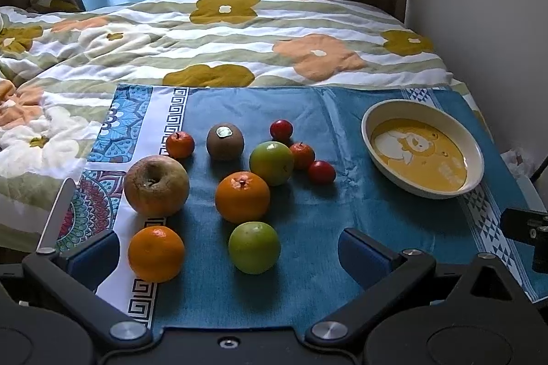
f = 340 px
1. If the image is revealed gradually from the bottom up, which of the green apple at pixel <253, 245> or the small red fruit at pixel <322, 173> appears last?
The small red fruit.
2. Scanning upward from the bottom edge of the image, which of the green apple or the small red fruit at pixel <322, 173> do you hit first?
The green apple.
